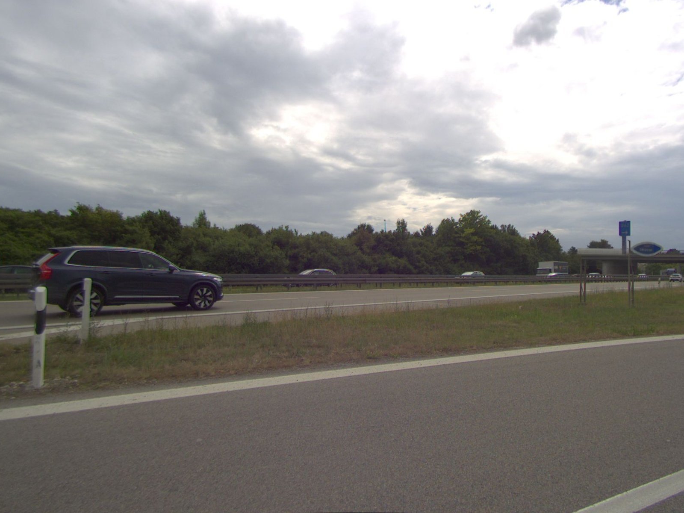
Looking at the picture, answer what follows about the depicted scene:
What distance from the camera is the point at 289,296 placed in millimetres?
17610

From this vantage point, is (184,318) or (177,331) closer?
(177,331)

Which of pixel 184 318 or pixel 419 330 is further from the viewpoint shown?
pixel 184 318

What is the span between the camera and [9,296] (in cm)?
995

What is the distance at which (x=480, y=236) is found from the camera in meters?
73.1

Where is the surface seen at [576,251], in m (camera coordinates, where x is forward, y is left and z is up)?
(18.06, -10.35, 0.22)

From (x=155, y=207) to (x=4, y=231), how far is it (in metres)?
11.6

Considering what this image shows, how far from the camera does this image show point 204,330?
8171mm

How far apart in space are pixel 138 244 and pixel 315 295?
2413 centimetres

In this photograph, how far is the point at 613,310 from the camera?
44.0ft

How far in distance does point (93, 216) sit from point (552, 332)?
39.7 m

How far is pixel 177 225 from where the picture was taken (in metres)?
40.7

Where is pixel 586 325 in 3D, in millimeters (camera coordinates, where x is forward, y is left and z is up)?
(9480, -5670, -1549)

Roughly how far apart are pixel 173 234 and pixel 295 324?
34828 millimetres

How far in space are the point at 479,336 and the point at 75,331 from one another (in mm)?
7084

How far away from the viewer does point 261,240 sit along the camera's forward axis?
153ft

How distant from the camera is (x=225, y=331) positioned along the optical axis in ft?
26.9

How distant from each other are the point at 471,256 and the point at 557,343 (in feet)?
225

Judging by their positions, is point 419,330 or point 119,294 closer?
point 419,330

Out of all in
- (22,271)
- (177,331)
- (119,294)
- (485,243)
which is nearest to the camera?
(177,331)

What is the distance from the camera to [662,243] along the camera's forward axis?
51.0 ft

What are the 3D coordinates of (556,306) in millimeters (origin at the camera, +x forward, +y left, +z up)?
(15536, -8127, -1835)

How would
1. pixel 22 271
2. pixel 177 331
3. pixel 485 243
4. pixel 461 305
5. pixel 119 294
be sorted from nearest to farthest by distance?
pixel 177 331, pixel 22 271, pixel 119 294, pixel 461 305, pixel 485 243
